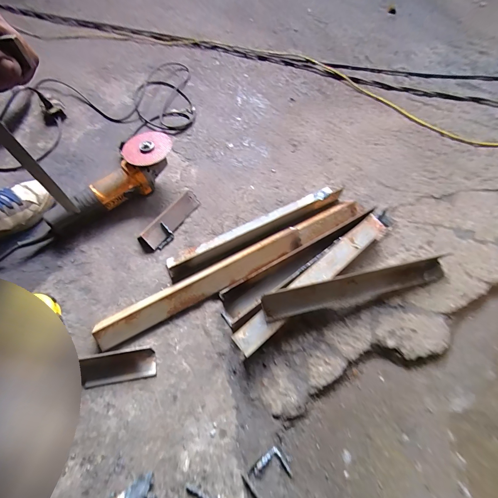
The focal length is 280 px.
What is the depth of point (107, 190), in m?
0.54
